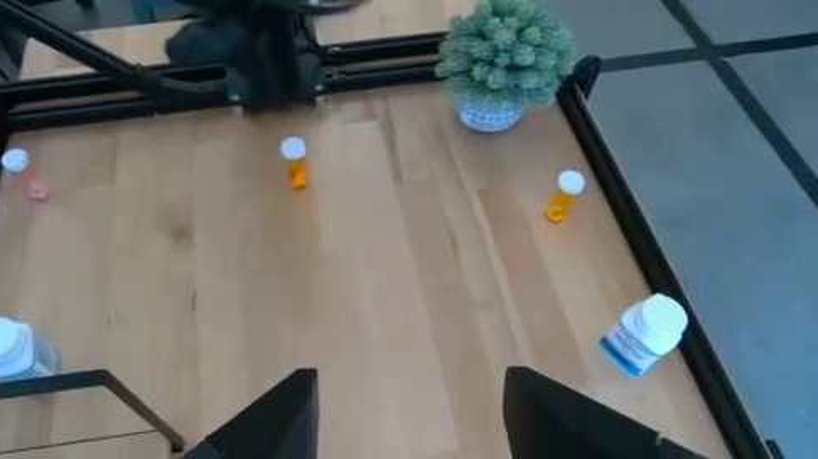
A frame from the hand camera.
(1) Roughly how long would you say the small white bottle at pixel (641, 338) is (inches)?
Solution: The real-world length of the small white bottle at pixel (641, 338) comes to approximately 3.3 in.
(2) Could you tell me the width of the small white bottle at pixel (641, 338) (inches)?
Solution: To fit around the small white bottle at pixel (641, 338), the fingers should spread 1.9 in.
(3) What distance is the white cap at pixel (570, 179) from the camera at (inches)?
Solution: Measured from the camera, the white cap at pixel (570, 179) is 22.5 in away.
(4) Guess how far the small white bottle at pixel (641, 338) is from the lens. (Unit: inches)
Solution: The camera sees the small white bottle at pixel (641, 338) at a depth of 19.1 in.
